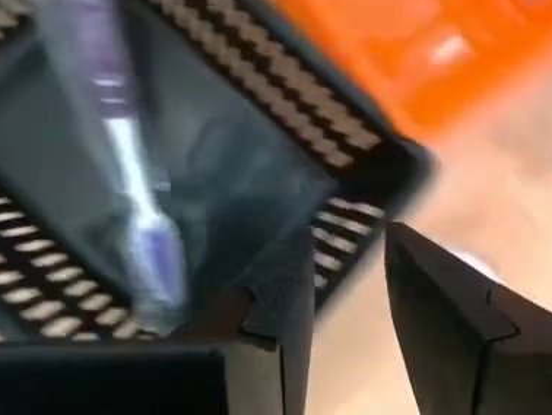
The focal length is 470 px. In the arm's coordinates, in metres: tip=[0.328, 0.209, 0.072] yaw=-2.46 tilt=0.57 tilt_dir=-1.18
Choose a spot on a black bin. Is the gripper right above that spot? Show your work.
Black bin: pixel (215, 130)
Going straight down, the gripper lands at: (297, 243)
Error right in the image ≈ -0.032 m
Error up in the image ≈ 0.041 m
Image right, in the arm's axes = (cos(yaw), sin(yaw)) = (cos(-2.46), sin(-2.46)) = (-0.777, -0.630)
Image up, in the arm's axes = (-sin(yaw), cos(yaw)) = (0.630, -0.777)
Move = error right × image right + error up × image up = -0.032 × (-0.777, -0.630) + 0.041 × (0.630, -0.777) = (0.051, -0.012) m
New position = tip + move = (0.328, 0.209) + (0.051, -0.012) = (0.379, 0.197) m
Length of the move = √(0.051² + (-0.012)²) = 0.052 m
Lined up (within 0.02 m)? 0.052 ≥ 0.02, so no
